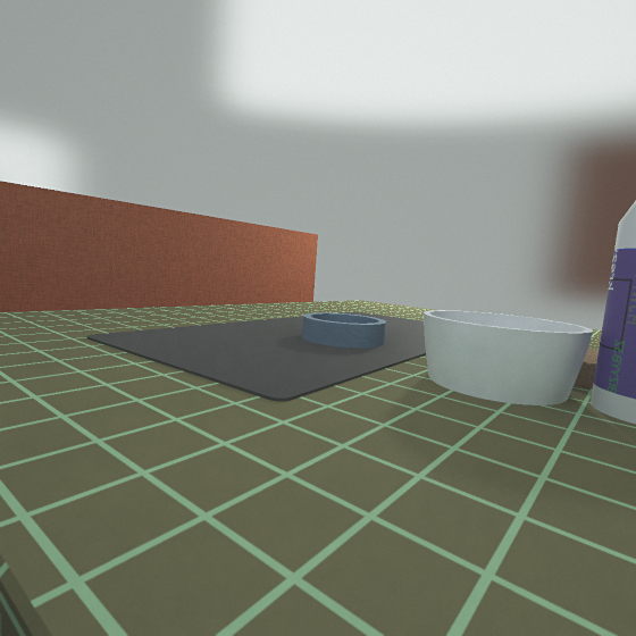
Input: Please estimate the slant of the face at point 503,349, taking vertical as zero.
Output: 8 deg.
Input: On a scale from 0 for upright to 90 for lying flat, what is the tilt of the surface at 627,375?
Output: 0 deg.
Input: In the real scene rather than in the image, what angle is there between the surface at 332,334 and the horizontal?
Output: 90 deg.
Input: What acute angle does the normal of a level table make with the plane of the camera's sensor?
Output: 7 deg.
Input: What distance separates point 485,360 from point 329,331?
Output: 176 millimetres.
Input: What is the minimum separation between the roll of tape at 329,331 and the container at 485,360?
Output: 78 millimetres.
